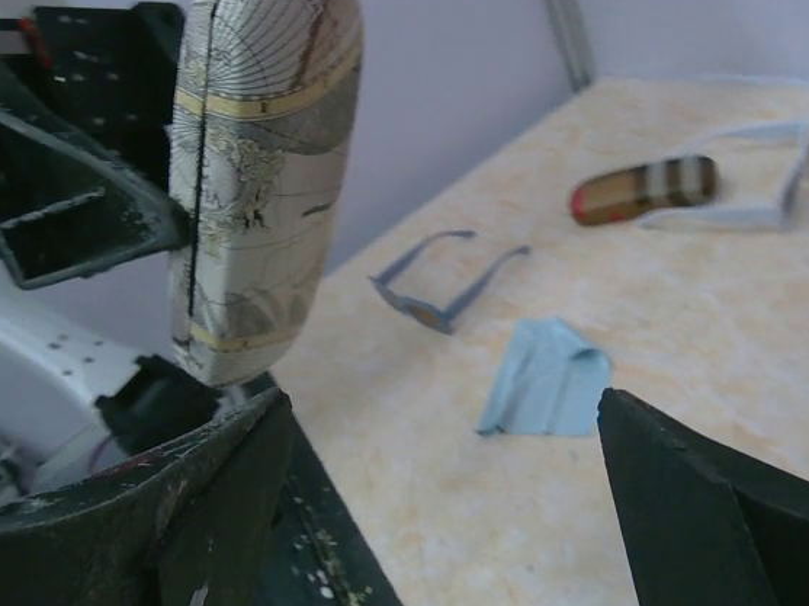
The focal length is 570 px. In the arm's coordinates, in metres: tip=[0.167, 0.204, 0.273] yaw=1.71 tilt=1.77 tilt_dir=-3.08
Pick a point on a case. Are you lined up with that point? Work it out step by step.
Case: at (263, 160)
Where the gripper would land, going straight down: below the picture
Error right in the picture ≈ -0.036 m
Error up in the picture ≈ 0.060 m
Picture right, in the arm's axes = (cos(yaw), sin(yaw)) = (cos(1.71), sin(1.71)) = (-0.139, 0.990)
Picture up, in the arm's axes = (-sin(yaw), cos(yaw)) = (-0.990, -0.139)
Move = error right × picture right + error up × picture up = -0.036 × (-0.139, 0.990) + 0.060 × (-0.990, -0.139) = (-0.054, -0.044) m
New position = tip + move = (0.167, 0.204) + (-0.054, -0.044) = (0.113, 0.160) m
Distance to move = √((-0.054)² + (-0.044)²) = 0.070 m
Lined up (within 0.02 m)? 0.070 ≥ 0.02, so no
